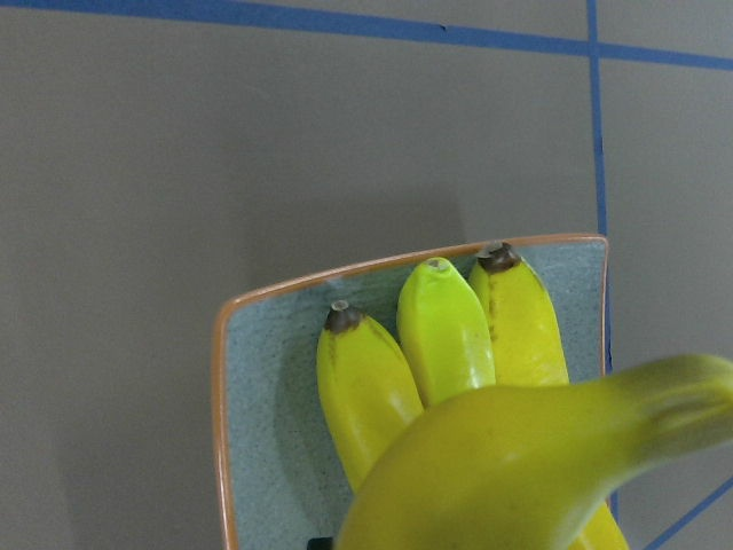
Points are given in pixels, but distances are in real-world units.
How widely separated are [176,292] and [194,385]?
4.1 cm

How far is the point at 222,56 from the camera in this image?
0.741 ft

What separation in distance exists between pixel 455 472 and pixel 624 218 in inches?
12.12

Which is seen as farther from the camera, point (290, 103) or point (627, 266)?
point (627, 266)

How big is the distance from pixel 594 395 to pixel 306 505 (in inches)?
4.67

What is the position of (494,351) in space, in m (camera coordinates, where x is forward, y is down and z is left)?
(0.219, 0.031, -0.053)

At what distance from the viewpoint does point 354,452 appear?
196 millimetres

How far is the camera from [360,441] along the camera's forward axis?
0.635ft

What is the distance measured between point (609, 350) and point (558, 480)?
0.27m

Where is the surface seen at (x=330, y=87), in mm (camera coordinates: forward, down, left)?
(254, -91, 17)

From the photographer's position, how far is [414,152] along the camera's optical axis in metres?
0.28

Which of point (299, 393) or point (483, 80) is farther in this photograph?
point (483, 80)

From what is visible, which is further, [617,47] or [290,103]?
[617,47]

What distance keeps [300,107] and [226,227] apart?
0.07 metres

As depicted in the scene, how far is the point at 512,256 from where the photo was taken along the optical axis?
0.22 meters

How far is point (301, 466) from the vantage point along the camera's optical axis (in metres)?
0.21

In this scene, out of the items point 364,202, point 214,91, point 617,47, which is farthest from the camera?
point 617,47

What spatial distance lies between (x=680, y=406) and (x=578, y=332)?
0.10 meters

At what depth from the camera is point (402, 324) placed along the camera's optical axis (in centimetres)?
20.3

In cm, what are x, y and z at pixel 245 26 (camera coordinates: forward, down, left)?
(23.0, -10.8, 5.2)

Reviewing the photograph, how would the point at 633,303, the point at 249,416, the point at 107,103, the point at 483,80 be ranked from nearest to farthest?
the point at 249,416
the point at 107,103
the point at 483,80
the point at 633,303

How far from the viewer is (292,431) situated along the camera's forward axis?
0.666 feet

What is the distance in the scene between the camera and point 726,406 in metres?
0.18
